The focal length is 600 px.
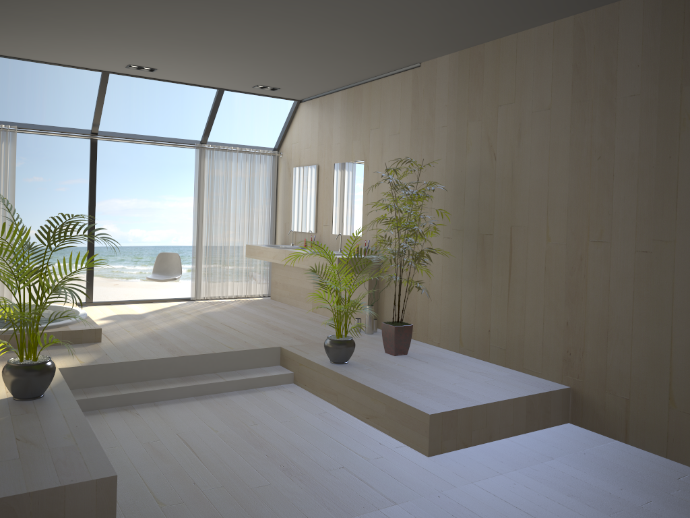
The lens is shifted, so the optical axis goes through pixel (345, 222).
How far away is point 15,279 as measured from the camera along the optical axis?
3.59 meters

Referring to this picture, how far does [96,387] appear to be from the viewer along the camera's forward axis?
457 cm

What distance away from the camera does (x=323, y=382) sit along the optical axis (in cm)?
476

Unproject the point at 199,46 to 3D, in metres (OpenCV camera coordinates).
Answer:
(-1.37, -1.66, 5.63)

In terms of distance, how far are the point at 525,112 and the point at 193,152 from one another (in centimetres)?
1443

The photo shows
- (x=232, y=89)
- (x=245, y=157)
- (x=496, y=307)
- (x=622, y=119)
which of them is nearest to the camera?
(x=622, y=119)

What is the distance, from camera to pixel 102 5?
458 cm

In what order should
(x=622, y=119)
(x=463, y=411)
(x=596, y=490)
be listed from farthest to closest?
(x=622, y=119) > (x=463, y=411) > (x=596, y=490)

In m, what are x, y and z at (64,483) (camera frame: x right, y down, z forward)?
(-1.22, 1.13, 2.59)

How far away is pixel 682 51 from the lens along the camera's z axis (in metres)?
3.76

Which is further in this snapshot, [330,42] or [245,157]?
[245,157]

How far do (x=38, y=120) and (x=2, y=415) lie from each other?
580 inches

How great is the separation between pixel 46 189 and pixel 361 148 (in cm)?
1262

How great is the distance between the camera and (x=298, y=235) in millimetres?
8052

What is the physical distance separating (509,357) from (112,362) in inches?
125

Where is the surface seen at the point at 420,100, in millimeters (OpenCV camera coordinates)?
(754, -1223, 5934)

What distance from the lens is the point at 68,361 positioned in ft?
15.2

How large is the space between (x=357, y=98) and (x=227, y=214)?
99.8 inches

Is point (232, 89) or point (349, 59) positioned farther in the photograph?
point (232, 89)

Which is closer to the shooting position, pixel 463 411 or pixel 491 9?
pixel 463 411

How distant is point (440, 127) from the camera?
18.6ft

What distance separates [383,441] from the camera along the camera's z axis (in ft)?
12.8

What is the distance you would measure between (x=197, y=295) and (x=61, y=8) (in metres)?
4.24
